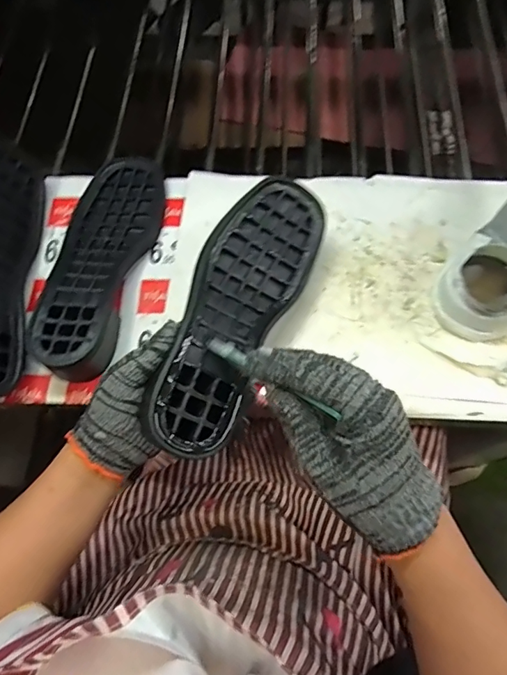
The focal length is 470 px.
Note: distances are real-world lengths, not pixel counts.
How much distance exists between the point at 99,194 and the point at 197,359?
27.7 cm

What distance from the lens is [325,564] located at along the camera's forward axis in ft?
1.510

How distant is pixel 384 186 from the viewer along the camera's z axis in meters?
0.527

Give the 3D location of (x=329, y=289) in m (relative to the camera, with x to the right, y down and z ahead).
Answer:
(0.076, -0.048, 0.475)

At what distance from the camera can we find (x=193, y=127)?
3.268 ft

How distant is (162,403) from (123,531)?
0.273 metres

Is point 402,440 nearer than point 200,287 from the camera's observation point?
Yes

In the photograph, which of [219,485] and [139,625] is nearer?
[139,625]

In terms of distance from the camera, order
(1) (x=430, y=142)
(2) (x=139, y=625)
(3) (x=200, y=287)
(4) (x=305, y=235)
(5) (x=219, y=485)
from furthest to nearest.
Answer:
(1) (x=430, y=142), (5) (x=219, y=485), (4) (x=305, y=235), (3) (x=200, y=287), (2) (x=139, y=625)

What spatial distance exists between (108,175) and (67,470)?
0.327 metres

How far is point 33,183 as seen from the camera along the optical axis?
1.665ft

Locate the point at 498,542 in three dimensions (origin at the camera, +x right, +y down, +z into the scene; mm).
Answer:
(607, 509, 1174)

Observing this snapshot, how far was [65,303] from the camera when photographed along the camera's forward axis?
1.444 ft

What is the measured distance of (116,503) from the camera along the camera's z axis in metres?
0.542

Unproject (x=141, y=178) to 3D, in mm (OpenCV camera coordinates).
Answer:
(-126, -178, 530)

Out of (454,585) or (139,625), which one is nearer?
(139,625)

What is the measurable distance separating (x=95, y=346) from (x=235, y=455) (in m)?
0.255

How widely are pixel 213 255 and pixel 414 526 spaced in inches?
9.92

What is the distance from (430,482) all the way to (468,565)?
5.2 cm

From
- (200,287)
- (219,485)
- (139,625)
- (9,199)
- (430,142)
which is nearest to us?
(139,625)

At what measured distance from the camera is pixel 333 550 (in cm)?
46.8

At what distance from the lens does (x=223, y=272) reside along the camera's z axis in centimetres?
39.7

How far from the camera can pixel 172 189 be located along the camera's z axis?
53.1 cm
